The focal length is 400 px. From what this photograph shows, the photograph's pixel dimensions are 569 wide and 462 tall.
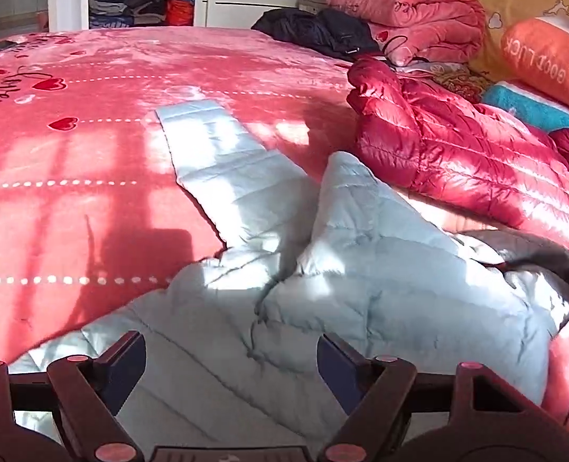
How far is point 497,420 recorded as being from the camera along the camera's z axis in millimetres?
62

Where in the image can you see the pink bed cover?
(44, 148)

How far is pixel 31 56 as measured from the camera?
1.468 ft

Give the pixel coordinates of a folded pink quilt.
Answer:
(414, 16)

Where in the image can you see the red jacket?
[467, 143]

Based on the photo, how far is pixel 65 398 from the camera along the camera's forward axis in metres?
0.067

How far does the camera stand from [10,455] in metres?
0.045

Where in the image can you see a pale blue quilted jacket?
(361,280)

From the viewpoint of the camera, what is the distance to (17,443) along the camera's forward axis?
0.158ft

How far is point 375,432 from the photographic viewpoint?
6.5 centimetres

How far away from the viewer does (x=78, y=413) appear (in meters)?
0.063
